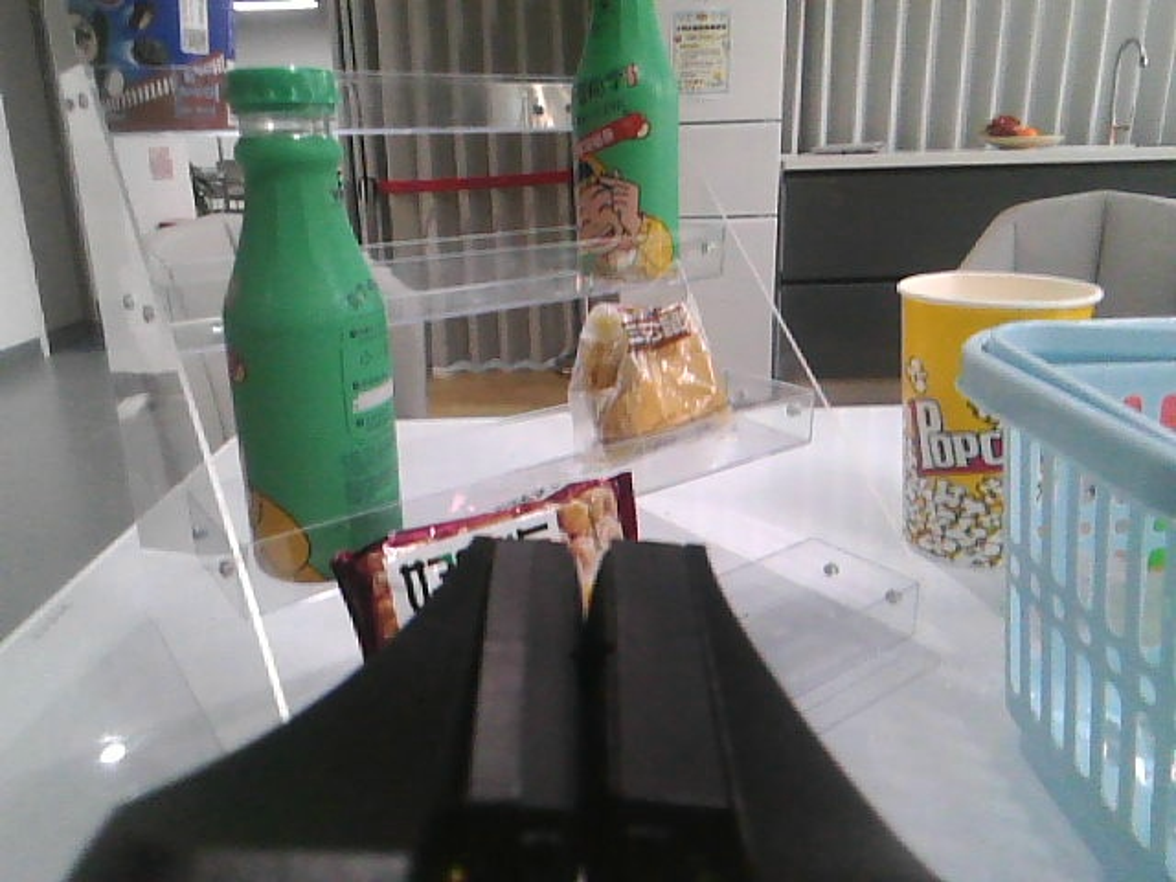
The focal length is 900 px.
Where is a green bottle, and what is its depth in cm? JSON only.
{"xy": [304, 304], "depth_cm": 35.7}
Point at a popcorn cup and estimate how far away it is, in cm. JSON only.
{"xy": [952, 449], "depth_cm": 57.8}
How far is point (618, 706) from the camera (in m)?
0.081
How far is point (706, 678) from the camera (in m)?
0.086
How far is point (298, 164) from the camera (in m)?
0.352
